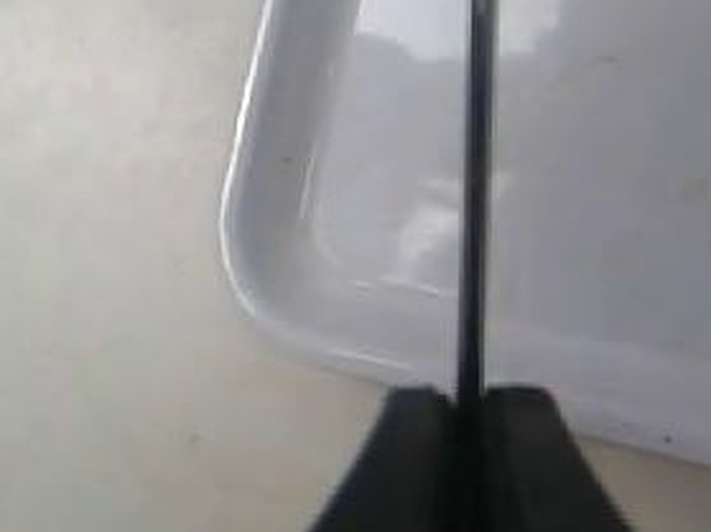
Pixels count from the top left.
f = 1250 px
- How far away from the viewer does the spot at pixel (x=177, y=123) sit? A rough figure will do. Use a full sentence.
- The spot at pixel (x=177, y=123) lies at roughly 30 cm from the camera.
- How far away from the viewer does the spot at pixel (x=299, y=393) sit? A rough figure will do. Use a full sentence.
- The spot at pixel (x=299, y=393) lies at roughly 28 cm from the camera.
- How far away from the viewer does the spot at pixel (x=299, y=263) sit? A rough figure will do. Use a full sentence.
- The spot at pixel (x=299, y=263) lies at roughly 28 cm from the camera.
